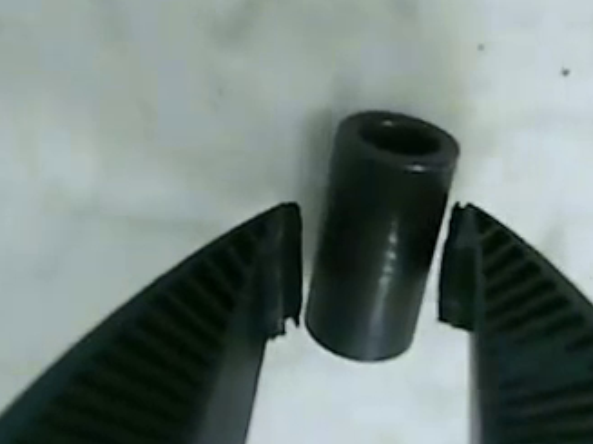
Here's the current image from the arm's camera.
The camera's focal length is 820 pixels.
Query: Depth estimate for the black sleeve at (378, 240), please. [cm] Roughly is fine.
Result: I'd say 12 centimetres.
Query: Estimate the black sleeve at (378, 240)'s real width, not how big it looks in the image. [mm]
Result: Around 18 millimetres, I'd say.
